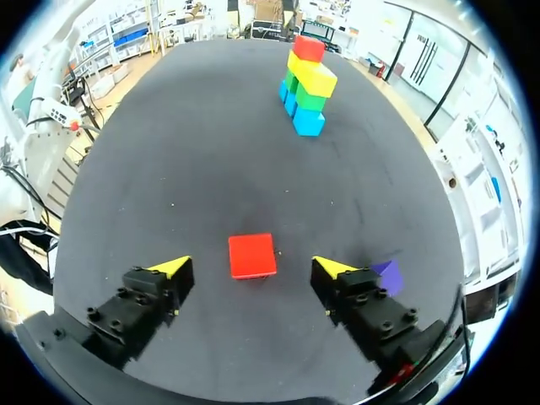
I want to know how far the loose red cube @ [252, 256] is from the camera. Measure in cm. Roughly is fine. The distance from the camera to the loose red cube @ [252, 256] is 12 centimeters.
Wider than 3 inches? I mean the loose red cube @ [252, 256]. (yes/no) No
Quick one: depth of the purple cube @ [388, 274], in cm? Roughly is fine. Looking through the camera, the purple cube @ [388, 274] is about 11 centimeters away.
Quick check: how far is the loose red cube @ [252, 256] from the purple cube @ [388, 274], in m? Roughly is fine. Straight-line distance, the loose red cube @ [252, 256] to the purple cube @ [388, 274]: 0.12 meters.
